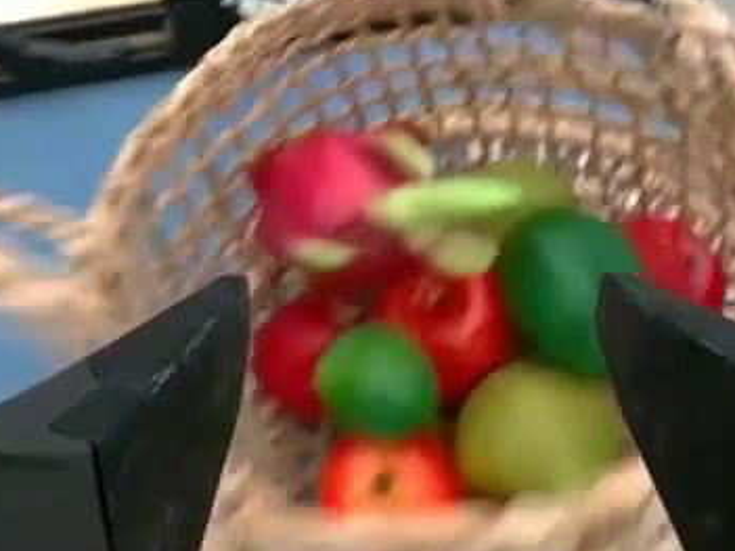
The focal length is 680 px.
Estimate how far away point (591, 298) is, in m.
0.299
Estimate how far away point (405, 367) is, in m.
0.303
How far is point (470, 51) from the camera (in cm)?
36.4
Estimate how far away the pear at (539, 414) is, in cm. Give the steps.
True span ≈ 5.7 cm
Endpoints: (539, 365), (539, 491)
Span in the image = 491 - 365 = 126 px
Depth = focal length · true span / span in the image = 680 · 5.7 / 126 = 30.8 cm
